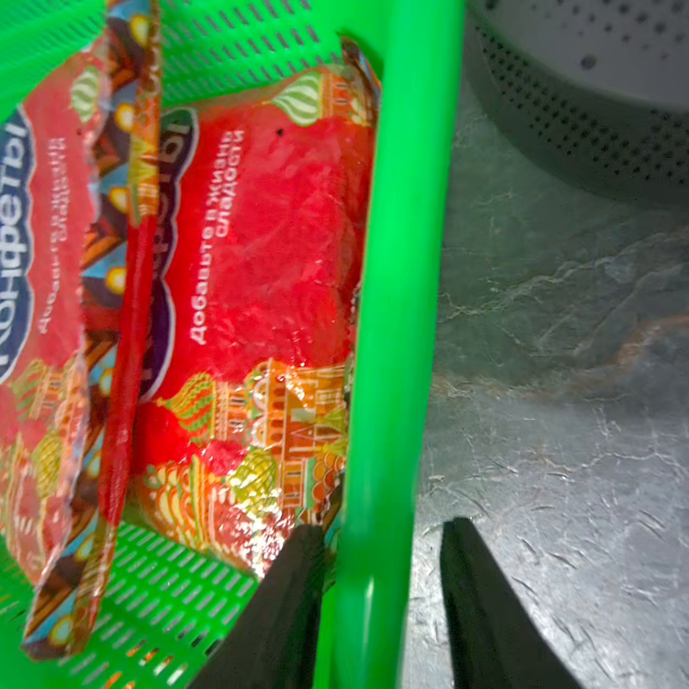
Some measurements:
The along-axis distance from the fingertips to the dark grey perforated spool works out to 36 mm.
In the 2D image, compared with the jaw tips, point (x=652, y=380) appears higher.
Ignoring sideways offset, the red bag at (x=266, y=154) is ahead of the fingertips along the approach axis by 101 mm.
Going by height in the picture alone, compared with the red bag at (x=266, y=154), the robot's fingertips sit lower.
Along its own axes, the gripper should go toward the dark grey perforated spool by 65 mm to the right and 91 mm up.
